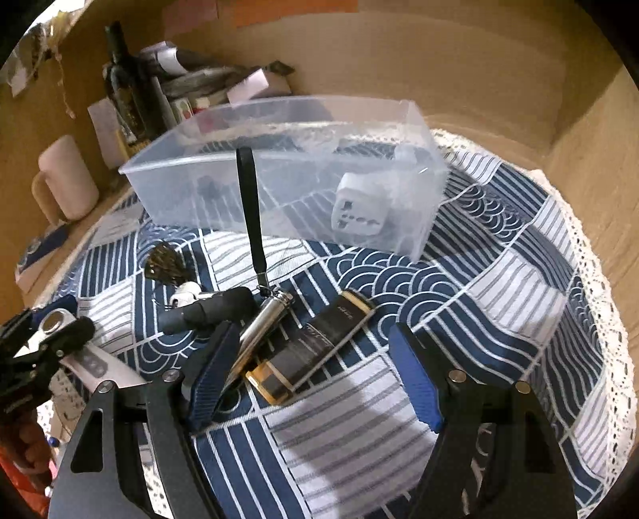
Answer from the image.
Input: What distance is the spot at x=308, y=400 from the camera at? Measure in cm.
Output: about 11.3 centimetres
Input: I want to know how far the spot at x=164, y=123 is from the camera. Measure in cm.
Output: about 29.4 centimetres
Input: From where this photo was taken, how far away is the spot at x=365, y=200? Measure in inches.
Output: about 5.5 inches
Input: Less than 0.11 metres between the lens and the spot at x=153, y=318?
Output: no
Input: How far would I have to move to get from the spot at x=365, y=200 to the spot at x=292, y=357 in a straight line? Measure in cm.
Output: about 9.7 centimetres
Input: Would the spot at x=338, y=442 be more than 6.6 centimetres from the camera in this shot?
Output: yes
